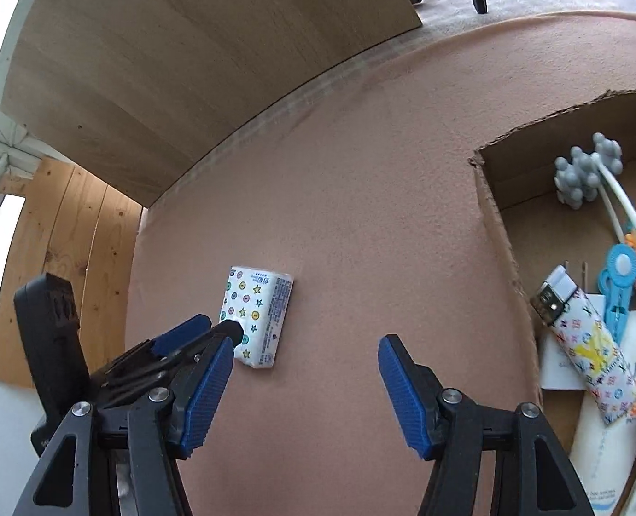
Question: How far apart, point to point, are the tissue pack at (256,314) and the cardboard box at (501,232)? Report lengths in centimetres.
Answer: Straight line: 17 cm.

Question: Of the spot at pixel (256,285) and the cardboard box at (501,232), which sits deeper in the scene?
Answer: That would be the spot at pixel (256,285).

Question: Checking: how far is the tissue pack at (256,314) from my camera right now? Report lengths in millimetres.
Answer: Estimated at 204 mm.

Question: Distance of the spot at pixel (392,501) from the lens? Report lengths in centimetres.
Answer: Looks like 13 cm.

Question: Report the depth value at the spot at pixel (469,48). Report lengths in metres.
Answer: Approximately 0.19 m.

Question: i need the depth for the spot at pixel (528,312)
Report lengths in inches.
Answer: I'd say 3 in.

